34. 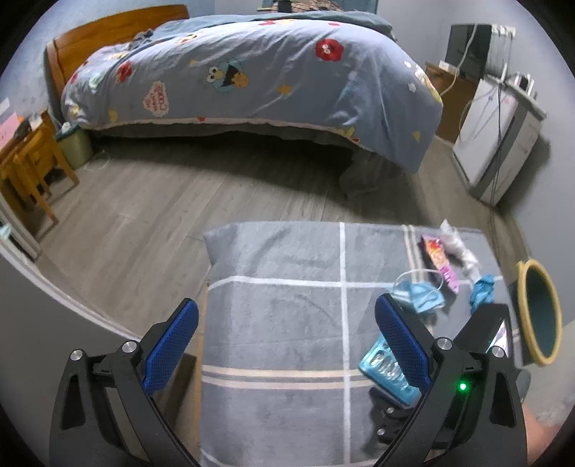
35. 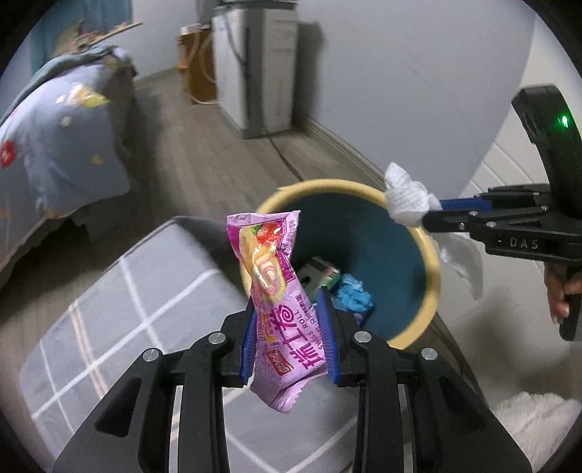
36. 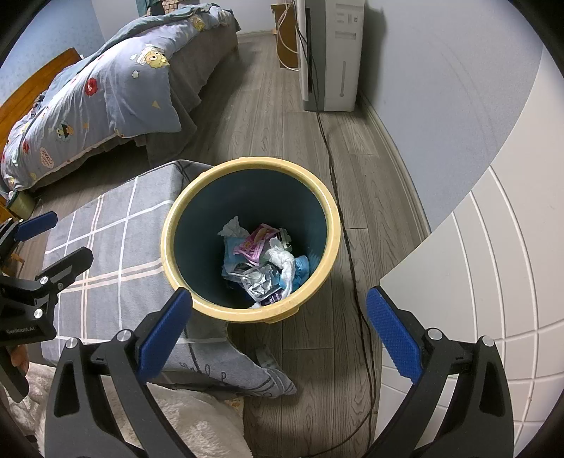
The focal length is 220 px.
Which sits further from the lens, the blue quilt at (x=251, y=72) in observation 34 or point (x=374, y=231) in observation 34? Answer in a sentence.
The blue quilt at (x=251, y=72) in observation 34 is deeper.

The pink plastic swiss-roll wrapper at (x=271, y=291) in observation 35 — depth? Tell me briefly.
Roughly 11.2 cm.

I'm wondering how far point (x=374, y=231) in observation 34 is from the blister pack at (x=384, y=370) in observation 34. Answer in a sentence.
It's about 21.2 cm.

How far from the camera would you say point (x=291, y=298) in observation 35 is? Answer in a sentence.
It's about 11.1 cm away.

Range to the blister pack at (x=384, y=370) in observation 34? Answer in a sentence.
The depth is 20.8 cm.

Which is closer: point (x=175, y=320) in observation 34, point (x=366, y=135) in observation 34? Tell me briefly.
point (x=175, y=320) in observation 34

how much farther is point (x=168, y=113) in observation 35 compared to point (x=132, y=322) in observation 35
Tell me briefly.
About 85.6 cm.

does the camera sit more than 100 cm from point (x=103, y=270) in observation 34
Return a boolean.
False

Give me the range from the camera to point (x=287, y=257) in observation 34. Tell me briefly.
30.4 cm, roughly.

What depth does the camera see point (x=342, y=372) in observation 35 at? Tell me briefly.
About 6.3 cm from the camera.

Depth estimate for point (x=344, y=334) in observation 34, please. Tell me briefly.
Roughly 24.5 cm from the viewpoint.

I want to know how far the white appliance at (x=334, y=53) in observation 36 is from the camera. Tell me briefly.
Approximately 60.0 cm.

